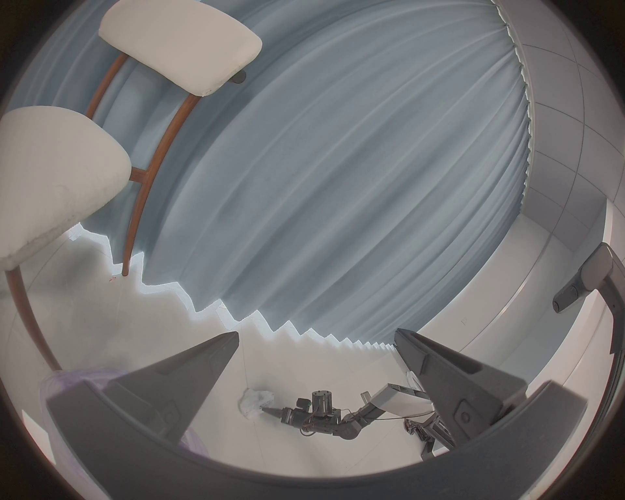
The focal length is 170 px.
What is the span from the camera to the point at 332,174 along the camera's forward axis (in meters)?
0.52

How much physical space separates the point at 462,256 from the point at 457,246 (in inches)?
8.84

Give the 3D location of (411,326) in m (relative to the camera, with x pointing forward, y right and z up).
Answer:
(1.626, 1.110, -0.847)

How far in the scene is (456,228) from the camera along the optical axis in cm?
84.4

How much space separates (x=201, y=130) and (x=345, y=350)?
142.8cm

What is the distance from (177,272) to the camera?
515 mm

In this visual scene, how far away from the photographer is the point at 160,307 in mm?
452

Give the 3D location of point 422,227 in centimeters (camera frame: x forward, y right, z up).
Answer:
(70.8, 51.9, 11.4)

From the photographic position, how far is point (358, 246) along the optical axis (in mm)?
647

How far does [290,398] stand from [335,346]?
603 millimetres

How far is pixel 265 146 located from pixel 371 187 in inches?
13.12

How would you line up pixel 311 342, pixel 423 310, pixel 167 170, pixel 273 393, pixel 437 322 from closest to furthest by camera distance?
pixel 167 170 → pixel 273 393 → pixel 311 342 → pixel 423 310 → pixel 437 322

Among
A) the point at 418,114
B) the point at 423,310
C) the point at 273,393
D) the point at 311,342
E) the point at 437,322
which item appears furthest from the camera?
the point at 437,322

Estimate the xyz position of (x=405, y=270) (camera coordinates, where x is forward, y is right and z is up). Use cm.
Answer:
(88.4, 52.6, -11.0)

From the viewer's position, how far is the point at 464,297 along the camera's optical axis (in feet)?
5.48

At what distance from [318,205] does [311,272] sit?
0.961ft

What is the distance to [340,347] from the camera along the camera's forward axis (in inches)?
44.57

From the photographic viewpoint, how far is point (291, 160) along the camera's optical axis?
0.41 metres

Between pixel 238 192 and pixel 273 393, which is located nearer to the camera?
pixel 238 192

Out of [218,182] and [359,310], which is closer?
[218,182]

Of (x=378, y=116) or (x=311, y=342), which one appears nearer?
(x=378, y=116)

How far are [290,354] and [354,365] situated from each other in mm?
603

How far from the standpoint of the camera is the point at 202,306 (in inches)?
21.11
